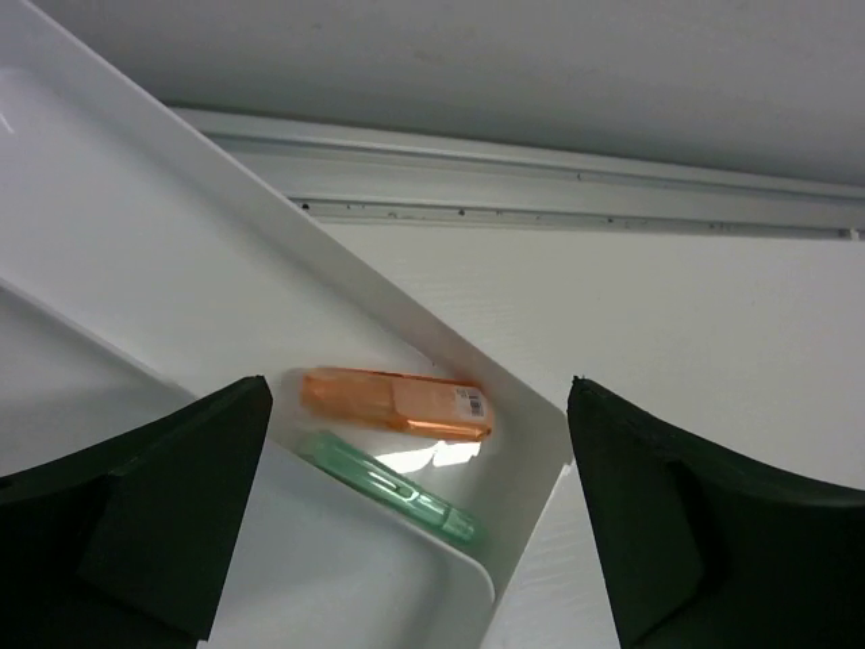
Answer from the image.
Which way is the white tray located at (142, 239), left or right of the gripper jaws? The white tray located at (142, 239)? left.
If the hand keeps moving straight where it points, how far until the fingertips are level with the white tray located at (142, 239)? Approximately 2.9 in.
